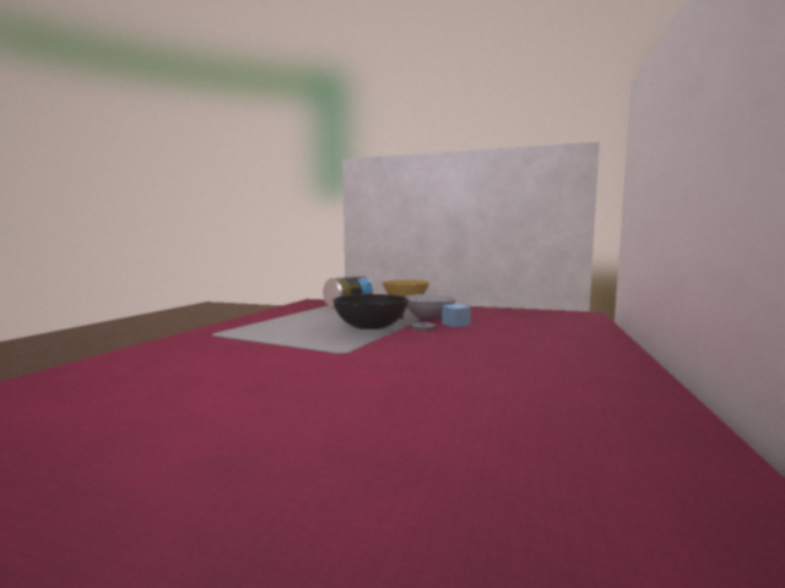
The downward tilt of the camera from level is 7°.
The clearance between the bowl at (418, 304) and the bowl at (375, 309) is 2.5 cm.
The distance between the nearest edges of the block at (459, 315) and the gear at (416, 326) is 3.4 cm.
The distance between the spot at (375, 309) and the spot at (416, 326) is 8.9 cm.
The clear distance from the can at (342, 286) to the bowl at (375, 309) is 13.2 cm.
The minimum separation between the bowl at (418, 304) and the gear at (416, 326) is 4.4 cm.
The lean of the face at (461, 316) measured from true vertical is 0°.
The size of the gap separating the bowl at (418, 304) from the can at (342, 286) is 15.8 cm.
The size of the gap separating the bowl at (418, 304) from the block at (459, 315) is 1.3 cm.
